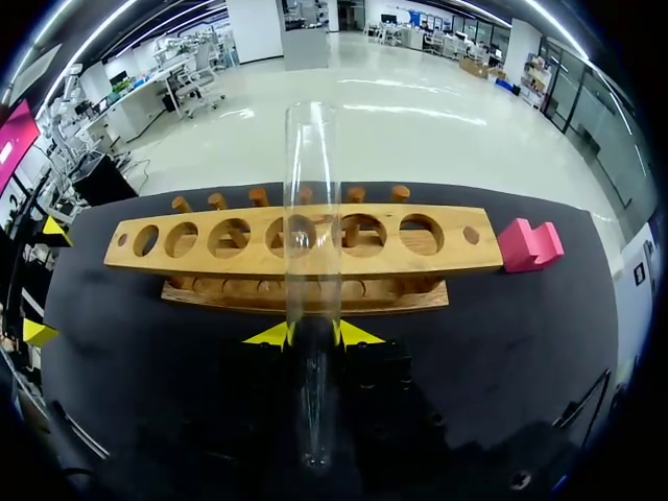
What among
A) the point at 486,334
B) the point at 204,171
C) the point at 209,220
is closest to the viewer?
the point at 209,220

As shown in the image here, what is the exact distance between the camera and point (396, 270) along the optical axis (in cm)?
8.5

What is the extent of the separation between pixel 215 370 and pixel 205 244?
0.352ft

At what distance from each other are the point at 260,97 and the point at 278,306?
2.74m

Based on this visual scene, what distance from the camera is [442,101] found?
2.03 meters

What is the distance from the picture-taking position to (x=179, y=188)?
1406mm

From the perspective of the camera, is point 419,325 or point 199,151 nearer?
point 419,325

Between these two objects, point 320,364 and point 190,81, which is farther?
point 190,81

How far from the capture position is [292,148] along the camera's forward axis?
83 millimetres

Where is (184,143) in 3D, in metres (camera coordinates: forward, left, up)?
(1.754, 1.379, 1.008)

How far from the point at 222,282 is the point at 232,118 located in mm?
2350

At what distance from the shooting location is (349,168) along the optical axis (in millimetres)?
1414

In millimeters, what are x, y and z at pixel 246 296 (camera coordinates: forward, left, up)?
(155, 55, -40)

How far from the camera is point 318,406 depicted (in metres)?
0.07

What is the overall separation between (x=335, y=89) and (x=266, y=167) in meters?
1.56

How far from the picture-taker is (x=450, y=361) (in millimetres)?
129

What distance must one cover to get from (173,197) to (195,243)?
0.19m

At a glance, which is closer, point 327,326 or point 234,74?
point 327,326

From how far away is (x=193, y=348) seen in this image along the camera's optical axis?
0.466 ft

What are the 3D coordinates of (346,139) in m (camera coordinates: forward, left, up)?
(1.594, -0.198, 0.816)

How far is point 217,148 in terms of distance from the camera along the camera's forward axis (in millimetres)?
1622

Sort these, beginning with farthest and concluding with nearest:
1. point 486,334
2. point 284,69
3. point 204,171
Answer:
point 284,69 > point 204,171 > point 486,334

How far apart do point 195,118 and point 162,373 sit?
2873 millimetres
